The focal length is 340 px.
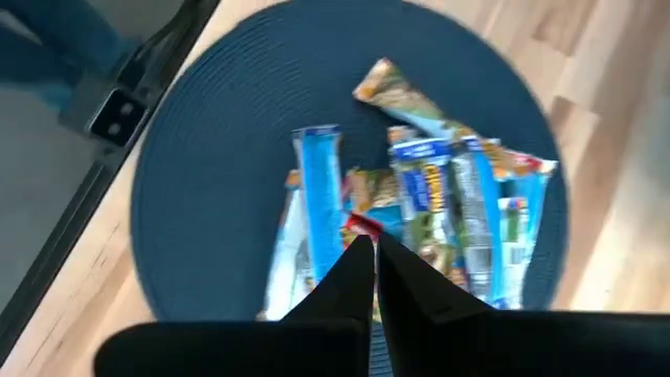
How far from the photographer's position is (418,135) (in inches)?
11.55

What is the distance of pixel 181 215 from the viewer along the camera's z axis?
28.2 cm

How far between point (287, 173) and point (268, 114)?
54 millimetres

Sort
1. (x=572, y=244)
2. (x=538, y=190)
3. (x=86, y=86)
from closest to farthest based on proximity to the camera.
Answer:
1. (x=86, y=86)
2. (x=538, y=190)
3. (x=572, y=244)

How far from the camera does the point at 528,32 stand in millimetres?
320

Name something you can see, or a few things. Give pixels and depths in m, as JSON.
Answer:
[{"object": "red-tipped wrapper", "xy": [360, 224], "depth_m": 0.269}, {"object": "long blue bar", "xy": [317, 199], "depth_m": 0.270}]

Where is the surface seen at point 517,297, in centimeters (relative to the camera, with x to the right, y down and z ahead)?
(13.7, 8.4, 26.1)

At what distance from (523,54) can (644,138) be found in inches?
5.39

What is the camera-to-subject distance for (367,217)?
267mm

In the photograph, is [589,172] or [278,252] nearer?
[278,252]

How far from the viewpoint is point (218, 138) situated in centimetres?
29.1

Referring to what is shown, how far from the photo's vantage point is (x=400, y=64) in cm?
30.6

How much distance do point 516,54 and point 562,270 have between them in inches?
7.93

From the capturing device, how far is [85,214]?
277 mm

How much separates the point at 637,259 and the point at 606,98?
0.150 metres

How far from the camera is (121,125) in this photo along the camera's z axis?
263 millimetres

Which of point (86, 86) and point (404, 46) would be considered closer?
point (86, 86)

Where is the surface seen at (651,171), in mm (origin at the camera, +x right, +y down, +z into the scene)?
(289, -17, 312)
